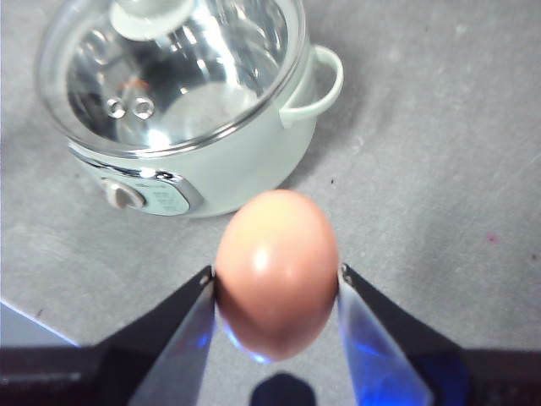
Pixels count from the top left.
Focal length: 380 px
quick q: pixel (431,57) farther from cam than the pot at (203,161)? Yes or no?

Yes

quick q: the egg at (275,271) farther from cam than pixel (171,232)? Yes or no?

No

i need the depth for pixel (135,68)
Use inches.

17.0in

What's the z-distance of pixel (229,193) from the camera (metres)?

0.346m

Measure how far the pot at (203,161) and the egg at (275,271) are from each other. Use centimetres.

20.3cm

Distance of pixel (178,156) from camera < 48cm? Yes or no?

Yes

